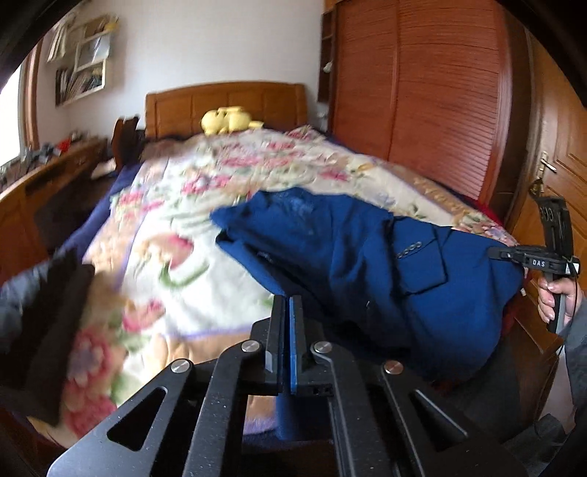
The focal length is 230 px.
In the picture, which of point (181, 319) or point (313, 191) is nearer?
point (181, 319)

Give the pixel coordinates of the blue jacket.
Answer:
(352, 257)

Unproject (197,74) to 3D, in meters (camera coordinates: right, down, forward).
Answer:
(-0.763, -1.460, 1.393)

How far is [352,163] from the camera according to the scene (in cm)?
98.0

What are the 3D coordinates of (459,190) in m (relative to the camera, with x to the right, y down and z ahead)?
(0.787, -0.256, 0.795)

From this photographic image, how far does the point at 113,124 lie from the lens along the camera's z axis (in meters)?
1.320

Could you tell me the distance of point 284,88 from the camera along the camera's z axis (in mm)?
1672

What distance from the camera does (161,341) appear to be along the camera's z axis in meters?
0.264

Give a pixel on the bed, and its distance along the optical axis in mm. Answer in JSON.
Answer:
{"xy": [164, 234], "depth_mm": 505}

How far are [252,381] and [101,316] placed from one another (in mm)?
399

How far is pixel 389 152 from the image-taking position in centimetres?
118.3

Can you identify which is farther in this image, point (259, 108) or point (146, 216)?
point (259, 108)

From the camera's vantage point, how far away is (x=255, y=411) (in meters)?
0.191

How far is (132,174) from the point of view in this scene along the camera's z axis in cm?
90.6

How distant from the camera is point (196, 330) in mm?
293

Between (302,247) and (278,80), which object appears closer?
(302,247)

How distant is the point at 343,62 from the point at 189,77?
1270 mm

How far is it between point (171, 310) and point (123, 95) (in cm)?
205.8

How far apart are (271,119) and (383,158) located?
1057mm
